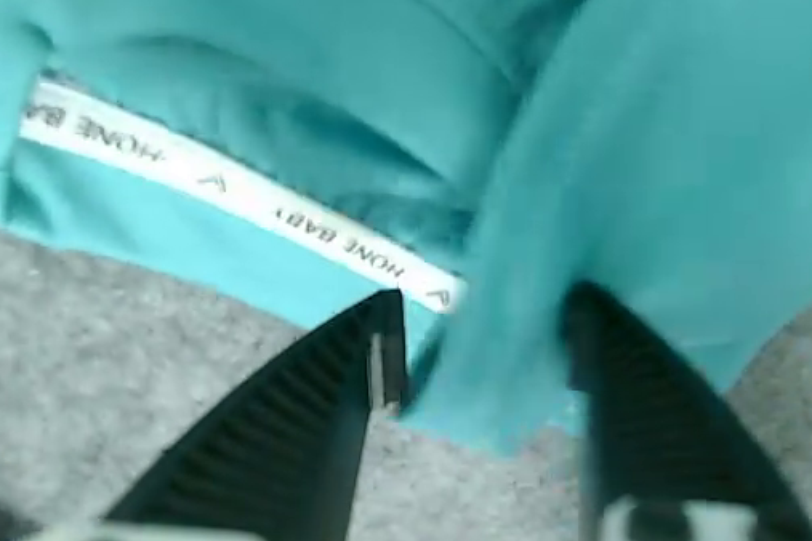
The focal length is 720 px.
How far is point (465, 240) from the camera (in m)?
0.132
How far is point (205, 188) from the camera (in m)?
0.123
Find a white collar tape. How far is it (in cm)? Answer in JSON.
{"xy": [244, 194], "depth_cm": 12.4}
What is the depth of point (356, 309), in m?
0.120
